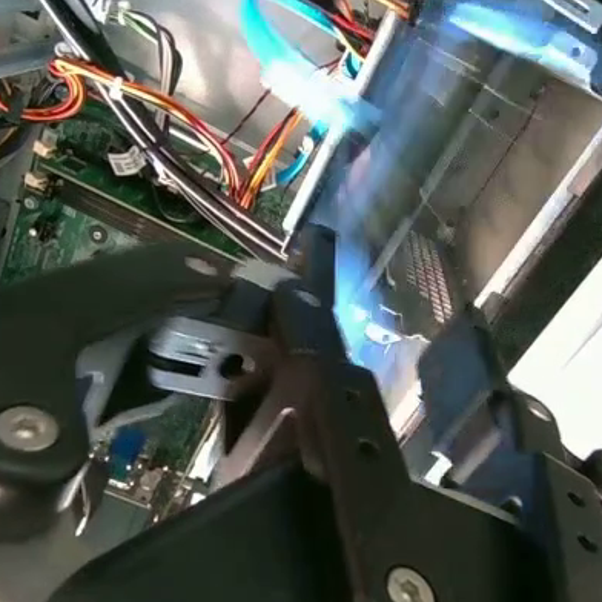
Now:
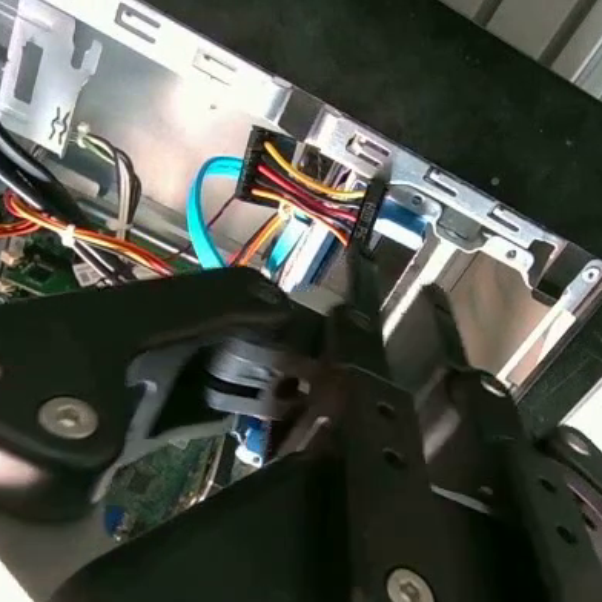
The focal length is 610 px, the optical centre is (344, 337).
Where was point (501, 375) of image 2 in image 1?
[562, 185]
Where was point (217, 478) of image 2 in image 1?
hidden
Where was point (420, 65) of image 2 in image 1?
out of view
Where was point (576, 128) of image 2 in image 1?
out of view
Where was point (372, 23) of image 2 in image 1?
out of view
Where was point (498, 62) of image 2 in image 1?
out of view
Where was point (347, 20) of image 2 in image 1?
out of view
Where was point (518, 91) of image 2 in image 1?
out of view
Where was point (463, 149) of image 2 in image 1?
out of view
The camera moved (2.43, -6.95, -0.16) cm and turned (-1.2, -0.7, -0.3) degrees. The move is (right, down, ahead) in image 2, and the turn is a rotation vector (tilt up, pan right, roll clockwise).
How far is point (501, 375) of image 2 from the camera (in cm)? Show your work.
Same point in image 1: (562, 185)
Lens distortion: small
Without the rotation = (562, 185) rotated by (1.2, 0.7, 0.3) degrees = (572, 172)
Parallax in y = 172 − 375 = -203 px
Pixels from centre = 172 − 337 = -165 px
Depth = (focal length × move down − pixels from centre × move ahead) / parallax = (610 × (-6.95) − (-165) × (-0.16)) / (-203) = (-4239.5 − 26.4) / (-203) = -4265.9 / (-203) = 21.0 cm
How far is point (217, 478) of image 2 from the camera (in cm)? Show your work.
Same point in image 1: hidden, so can't triangulate
Depth ≈ 36.4 cm
